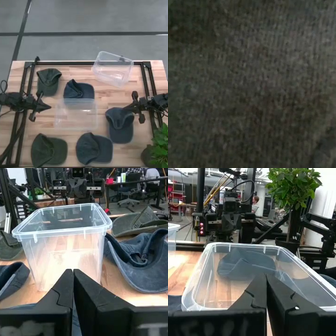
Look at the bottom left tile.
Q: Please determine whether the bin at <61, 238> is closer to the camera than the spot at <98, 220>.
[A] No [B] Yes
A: B
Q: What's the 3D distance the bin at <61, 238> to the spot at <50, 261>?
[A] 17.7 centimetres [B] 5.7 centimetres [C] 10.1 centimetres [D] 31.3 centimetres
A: B
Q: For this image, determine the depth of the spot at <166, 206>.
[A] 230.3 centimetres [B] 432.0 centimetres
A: B
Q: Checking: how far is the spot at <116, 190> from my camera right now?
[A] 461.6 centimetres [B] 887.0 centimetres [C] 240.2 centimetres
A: A
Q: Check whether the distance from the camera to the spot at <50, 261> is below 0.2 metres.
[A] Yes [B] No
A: B
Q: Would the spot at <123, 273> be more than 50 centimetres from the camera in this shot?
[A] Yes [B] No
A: B
